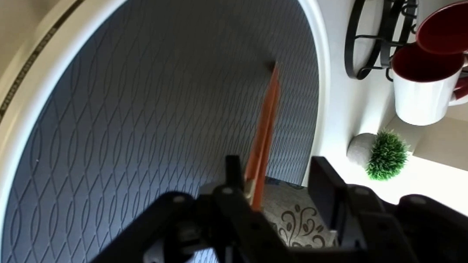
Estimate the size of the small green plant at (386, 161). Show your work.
Real size ≈ 10.8 cm
Opposite edges: (381, 180), (395, 134)
Apparent size = sqrt((395 - 381)^2 + (180 - 134)^2) = 48 px
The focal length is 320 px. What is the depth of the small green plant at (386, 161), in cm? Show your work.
Depth = focal length * real size / apparent size = 320 * 10.8 / 48 = 72.0 cm
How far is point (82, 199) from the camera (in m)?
0.204
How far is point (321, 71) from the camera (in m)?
0.414
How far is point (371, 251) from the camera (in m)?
0.087
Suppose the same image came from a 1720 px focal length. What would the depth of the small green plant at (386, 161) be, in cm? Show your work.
Depth = focal length * real size / apparent size = 1720 * 10.8 / 48 = 387.0 cm
